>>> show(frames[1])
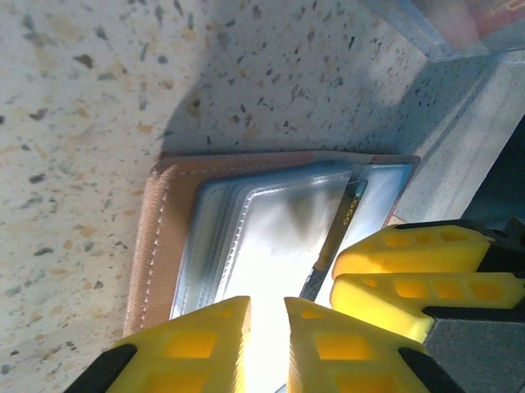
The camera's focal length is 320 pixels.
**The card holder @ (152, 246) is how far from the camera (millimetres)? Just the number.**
76

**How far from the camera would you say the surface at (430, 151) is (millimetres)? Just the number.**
220

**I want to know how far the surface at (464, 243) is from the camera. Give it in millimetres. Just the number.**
134

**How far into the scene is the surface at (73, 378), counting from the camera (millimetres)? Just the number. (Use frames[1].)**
84

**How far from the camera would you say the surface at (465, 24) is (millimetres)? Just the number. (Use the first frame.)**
112

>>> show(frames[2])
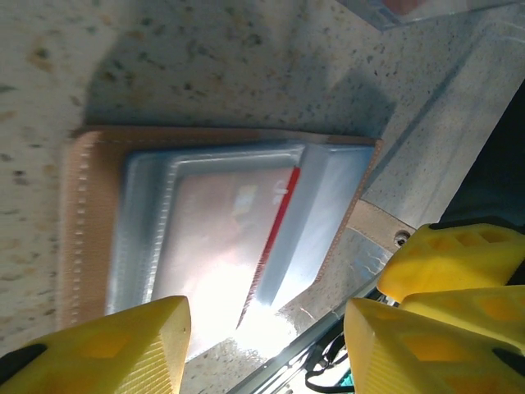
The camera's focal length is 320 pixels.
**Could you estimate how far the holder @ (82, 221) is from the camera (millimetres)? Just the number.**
78

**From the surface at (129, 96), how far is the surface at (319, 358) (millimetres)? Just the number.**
372

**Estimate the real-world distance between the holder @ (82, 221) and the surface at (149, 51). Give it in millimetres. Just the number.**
44

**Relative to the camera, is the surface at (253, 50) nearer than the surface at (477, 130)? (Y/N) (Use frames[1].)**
Y.

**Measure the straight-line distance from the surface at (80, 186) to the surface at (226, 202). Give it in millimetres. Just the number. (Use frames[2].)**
40

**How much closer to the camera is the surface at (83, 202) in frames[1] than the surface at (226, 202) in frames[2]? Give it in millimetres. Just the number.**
36

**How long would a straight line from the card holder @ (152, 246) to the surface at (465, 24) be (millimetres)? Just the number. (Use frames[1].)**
127

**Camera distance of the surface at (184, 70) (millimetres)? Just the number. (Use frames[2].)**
80

